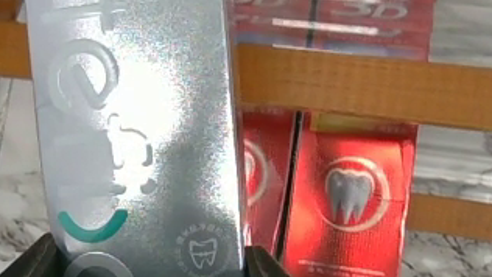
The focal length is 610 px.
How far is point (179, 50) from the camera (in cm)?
12.5
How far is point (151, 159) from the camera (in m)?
0.126
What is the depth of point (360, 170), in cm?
29.1
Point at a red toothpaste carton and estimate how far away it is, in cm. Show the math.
Position in the image: (344, 240)
Edge pixels: (292, 199), (404, 214)
Apparent size = sqrt((404 - 292)**2 + (214 - 199)**2) = 113 px
True size ~ 5.3 cm
Distance from the camera = focal length * true size / apparent size = 610 * 5.3 / 113 = 28.6 cm
